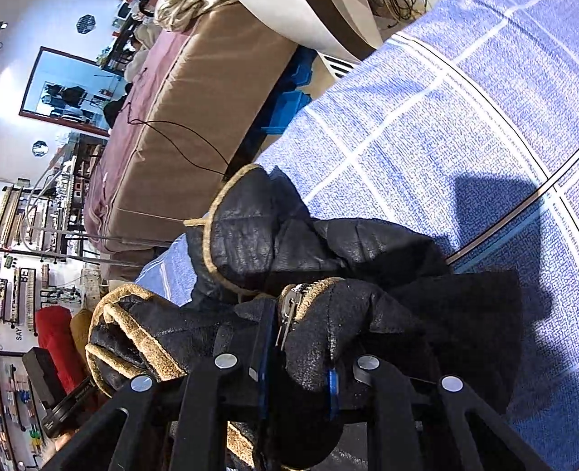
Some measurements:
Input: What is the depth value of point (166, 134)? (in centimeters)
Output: Approximately 94.2cm.
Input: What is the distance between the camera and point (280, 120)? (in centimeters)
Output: About 121.0cm from the camera.
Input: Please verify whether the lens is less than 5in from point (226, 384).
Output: yes
